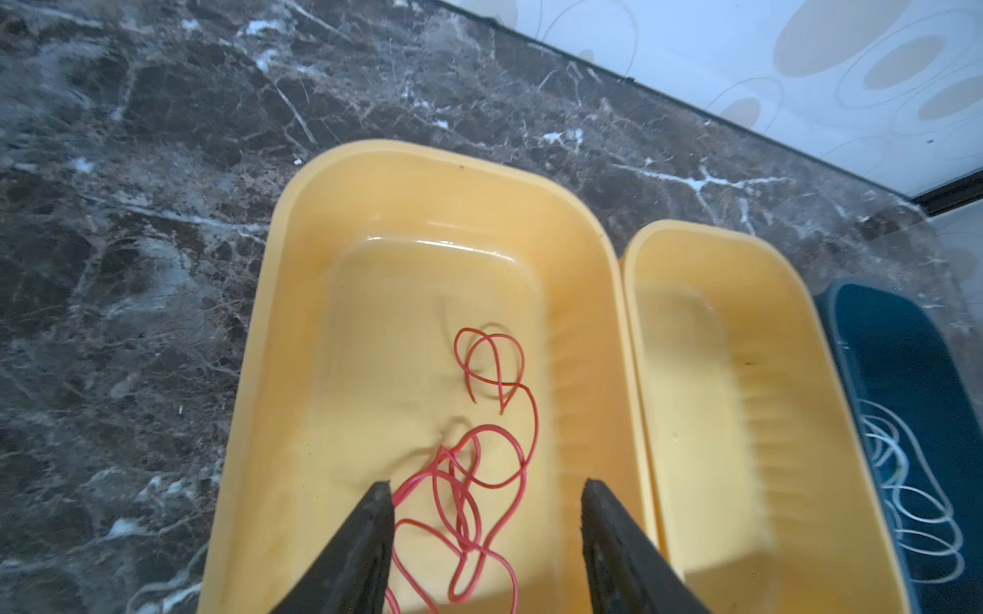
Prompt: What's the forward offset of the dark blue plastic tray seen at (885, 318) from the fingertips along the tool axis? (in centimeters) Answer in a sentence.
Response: The dark blue plastic tray seen at (885, 318) lies ahead of the gripper tips, along the gripper axis, by 20.0 centimeters.

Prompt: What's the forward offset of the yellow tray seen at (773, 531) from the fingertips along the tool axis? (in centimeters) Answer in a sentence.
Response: The yellow tray seen at (773, 531) lies ahead of the gripper tips, along the gripper axis, by 8.7 centimeters.

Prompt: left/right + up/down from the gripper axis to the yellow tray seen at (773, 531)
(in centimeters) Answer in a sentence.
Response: The alignment correction needed for the yellow tray seen at (773, 531) in the end effector's frame is 20.4 centimeters right and 15.4 centimeters down.

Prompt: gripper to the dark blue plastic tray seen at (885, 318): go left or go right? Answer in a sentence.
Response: In this image, the dark blue plastic tray seen at (885, 318) sits on the gripper's right.

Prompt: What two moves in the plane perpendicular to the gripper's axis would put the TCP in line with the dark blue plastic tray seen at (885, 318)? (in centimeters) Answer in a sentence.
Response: The alignment correction needed for the dark blue plastic tray seen at (885, 318) in the tool frame is 35.5 centimeters right and 5.6 centimeters down.

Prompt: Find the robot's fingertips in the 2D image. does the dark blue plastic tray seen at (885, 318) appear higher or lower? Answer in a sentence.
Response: In the 2D image, the dark blue plastic tray seen at (885, 318) appears higher than the robot's fingertips.

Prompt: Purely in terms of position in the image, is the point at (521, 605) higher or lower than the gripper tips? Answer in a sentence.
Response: The point at (521, 605) is lower in the image.

